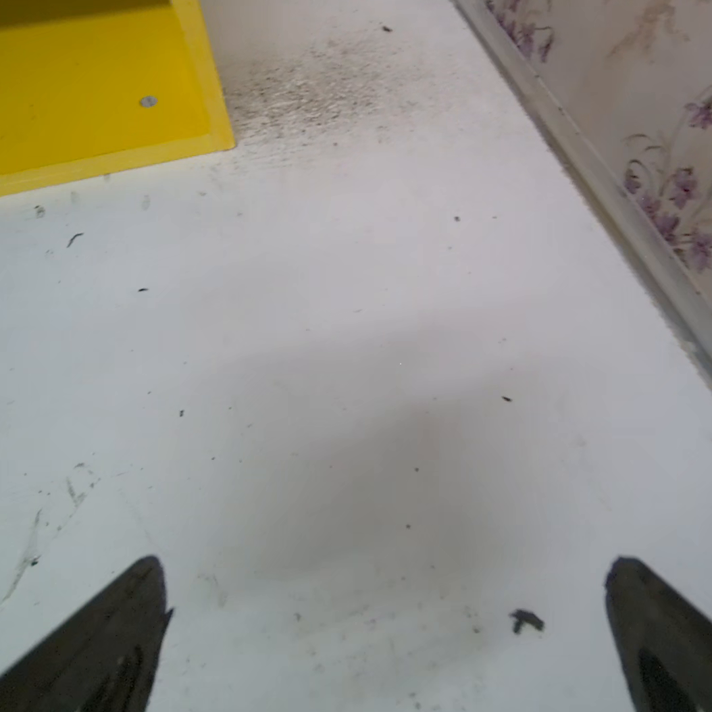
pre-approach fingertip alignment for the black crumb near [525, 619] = right 5.4 centimetres and down 8.1 centimetres
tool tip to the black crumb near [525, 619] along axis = 4.2 centimetres
